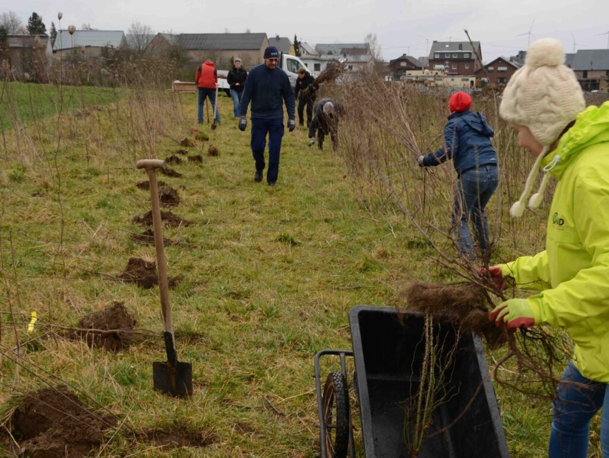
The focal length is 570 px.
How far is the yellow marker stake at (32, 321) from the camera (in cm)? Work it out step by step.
Edge pixels: (35, 310), (29, 333)
Actual span ~ 13.1 cm
Apparent span = sqrt((35 - 29)**2 + (333 - 310)**2) = 24 px
Depth = focal length * actual span / apparent span = 570 * 13.1 / 24 = 311.1 cm
